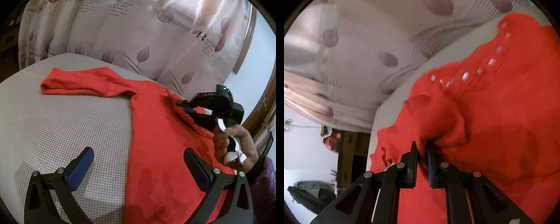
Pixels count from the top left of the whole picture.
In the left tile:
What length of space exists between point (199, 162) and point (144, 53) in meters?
0.495

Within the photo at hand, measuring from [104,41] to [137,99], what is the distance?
0.369 metres

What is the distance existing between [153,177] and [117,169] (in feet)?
0.173

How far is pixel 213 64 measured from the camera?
16.62 inches

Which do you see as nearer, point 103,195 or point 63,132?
point 103,195

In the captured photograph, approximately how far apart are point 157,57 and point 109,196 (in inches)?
20.55

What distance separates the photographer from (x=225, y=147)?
137mm

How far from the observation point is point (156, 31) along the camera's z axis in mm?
366

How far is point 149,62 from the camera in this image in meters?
0.464

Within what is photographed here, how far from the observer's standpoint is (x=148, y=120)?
0.224m

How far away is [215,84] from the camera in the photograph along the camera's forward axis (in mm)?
488

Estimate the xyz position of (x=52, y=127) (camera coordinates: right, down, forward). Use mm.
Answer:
(-133, 17, 127)

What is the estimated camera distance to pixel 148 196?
0.109m

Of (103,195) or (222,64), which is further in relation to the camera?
(222,64)

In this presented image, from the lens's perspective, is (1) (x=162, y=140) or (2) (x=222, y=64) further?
(2) (x=222, y=64)

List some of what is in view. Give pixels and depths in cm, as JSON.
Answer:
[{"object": "grey textured mat", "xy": [69, 120], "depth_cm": 15.2}, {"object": "pale curtain", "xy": [138, 34], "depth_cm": 38.0}, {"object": "red knit sweater", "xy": [155, 120], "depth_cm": 23.3}]

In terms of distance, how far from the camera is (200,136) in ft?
0.874

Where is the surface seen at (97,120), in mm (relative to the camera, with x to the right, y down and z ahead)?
(-71, 7, 182)
